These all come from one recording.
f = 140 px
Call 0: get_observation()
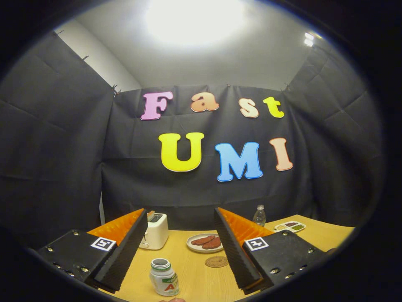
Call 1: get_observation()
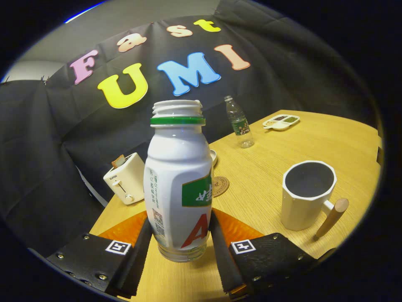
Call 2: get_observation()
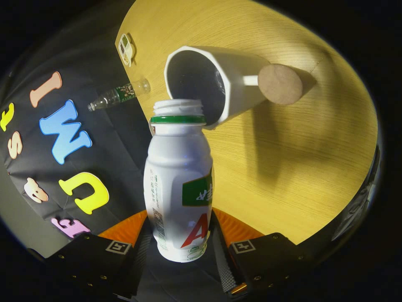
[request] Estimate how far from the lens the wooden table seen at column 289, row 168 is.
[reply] 17.7 cm
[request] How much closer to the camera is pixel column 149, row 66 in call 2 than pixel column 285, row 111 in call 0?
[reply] 74.5 cm
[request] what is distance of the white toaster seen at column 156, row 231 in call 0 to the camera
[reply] 44.1 cm
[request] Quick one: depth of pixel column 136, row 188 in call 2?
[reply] 76.4 cm
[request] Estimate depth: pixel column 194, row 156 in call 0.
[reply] 89.5 cm
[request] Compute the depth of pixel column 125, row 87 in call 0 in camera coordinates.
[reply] 151.7 cm
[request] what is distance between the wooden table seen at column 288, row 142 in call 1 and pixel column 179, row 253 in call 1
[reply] 49.0 cm
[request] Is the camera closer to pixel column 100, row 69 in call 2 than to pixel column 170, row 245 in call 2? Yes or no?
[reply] no
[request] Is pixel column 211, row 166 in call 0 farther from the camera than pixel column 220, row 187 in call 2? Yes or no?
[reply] yes
